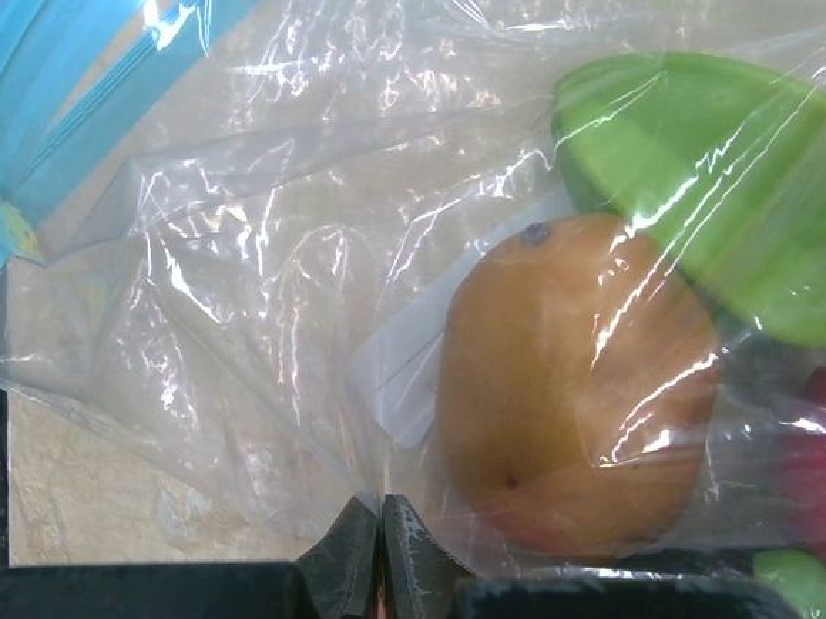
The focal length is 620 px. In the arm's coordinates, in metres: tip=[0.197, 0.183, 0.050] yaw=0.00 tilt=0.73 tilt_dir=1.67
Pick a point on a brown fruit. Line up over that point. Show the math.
Brown fruit: pixel (578, 373)
Going straight down, the gripper lands at: (393, 467)
Gap right in the image ≈ 0.042 m
Gap up in the image ≈ 0.031 m
Image right, in the arm's axes = (cos(yaw), sin(yaw)) = (cos(0.00), sin(0.00)) = (1.000, 0.000)
Image up, in the arm's axes = (-sin(yaw), cos(yaw)) = (0.000, 1.000)
Move = gap right × image right + gap up × image up = 0.042 × (1.000, 0.000) + 0.031 × (0.000, 1.000) = (0.042, 0.031) m
Goal = tip + move = (0.197, 0.183) + (0.042, 0.031) = (0.239, 0.214) m
Distance to move = √(0.042² + 0.031²) = 0.052 m
Lined up before the move (within 0.02 m)? 0.052 ≥ 0.02, so no
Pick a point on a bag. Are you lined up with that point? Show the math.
Bag: pixel (516, 262)
Going straight down, the gripper lands at: (393, 467)
Gap right in the image ≈ 0.030 m
Gap up in the image ≈ 0.054 m
Image right, in the arm's axes = (cos(yaw), sin(yaw)) = (cos(0.00), sin(0.00)) = (1.000, 0.000)
Image up, in the arm's axes = (-sin(yaw), cos(yaw)) = (0.000, 1.000)
Move = gap right × image right + gap up × image up = 0.030 × (1.000, 0.000) + 0.054 × (0.000, 1.000) = (0.030, 0.054) m
Goal = tip + move = (0.197, 0.183) + (0.030, 0.054) = (0.227, 0.237) m
Distance to move = √(0.030² + 0.054²) = 0.062 m
Lined up (within 0.02 m)? 0.062 ≥ 0.02, so no
